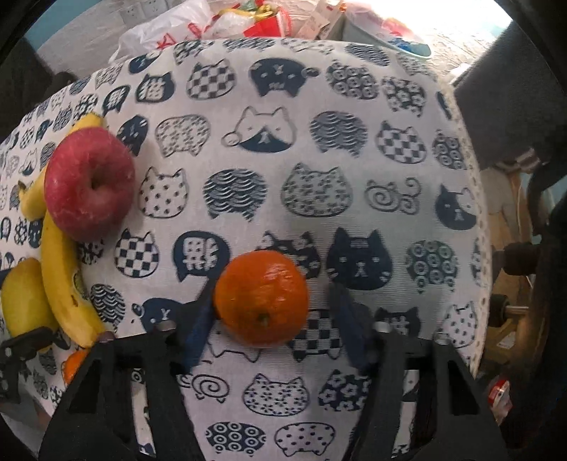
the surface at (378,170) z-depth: 13.2 centimeters
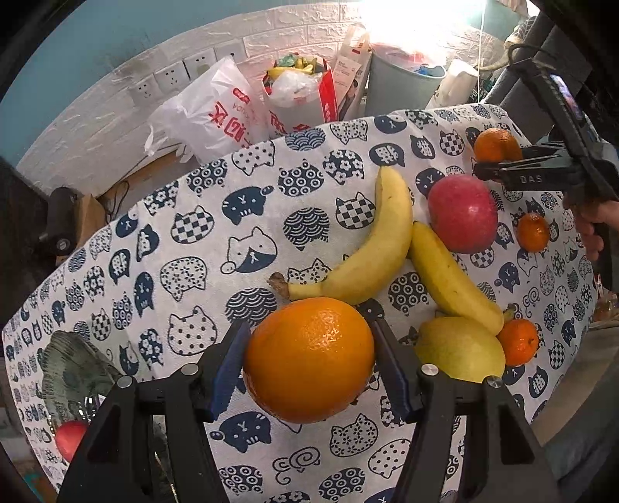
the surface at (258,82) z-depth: 53.5 centimeters
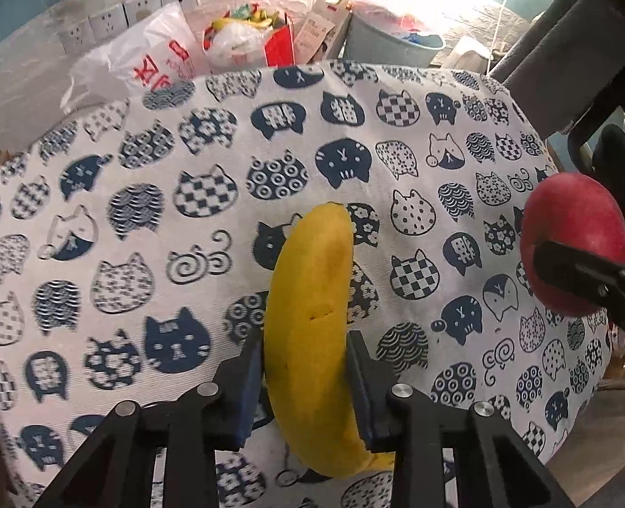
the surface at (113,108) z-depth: 15.3 centimeters
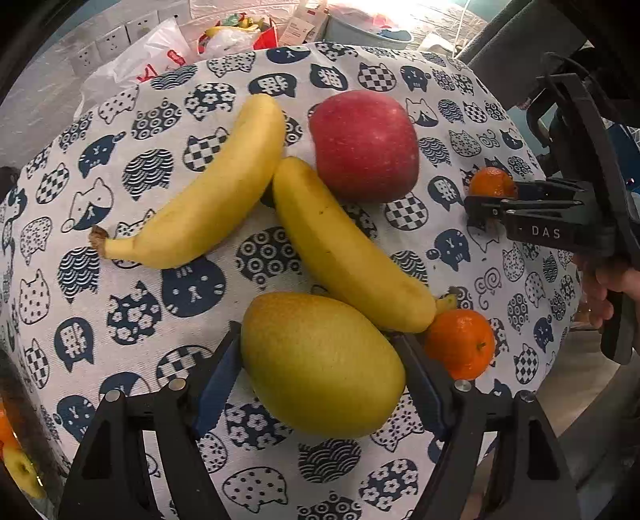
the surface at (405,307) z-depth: 12.6 centimeters
